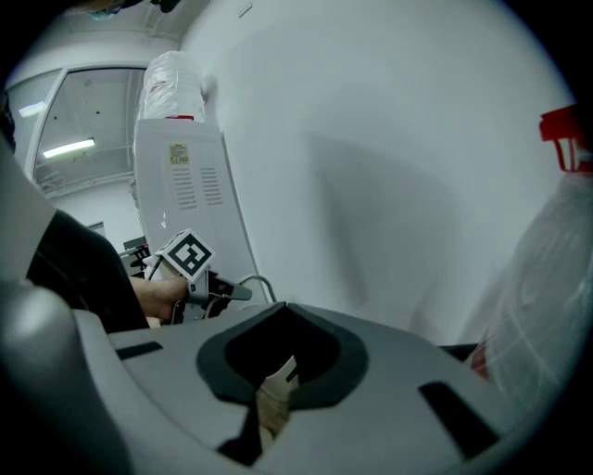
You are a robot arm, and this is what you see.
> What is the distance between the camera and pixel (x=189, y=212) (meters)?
around 0.321 m
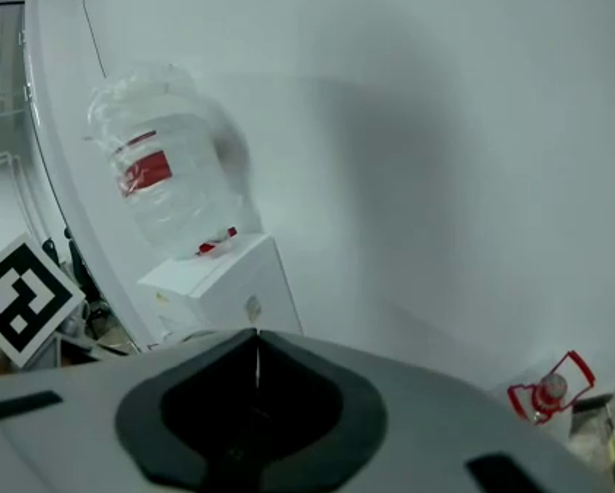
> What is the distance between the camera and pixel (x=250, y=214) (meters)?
around 0.563 m
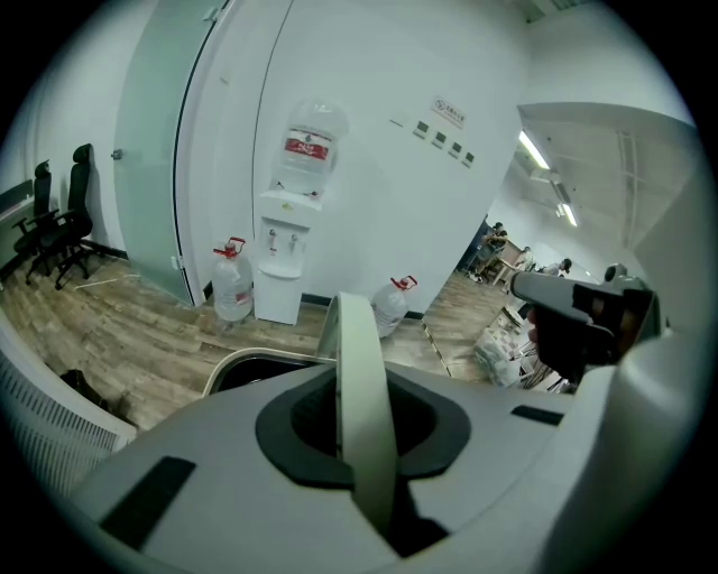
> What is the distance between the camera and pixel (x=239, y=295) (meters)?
around 0.862 m
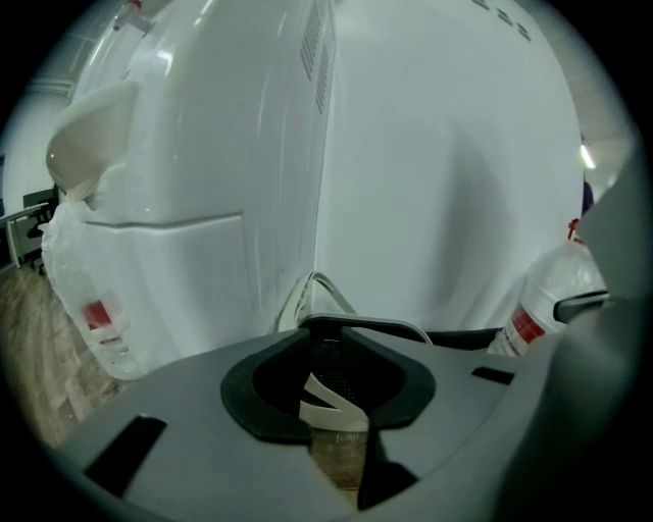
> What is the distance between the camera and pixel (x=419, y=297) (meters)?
around 0.329 m
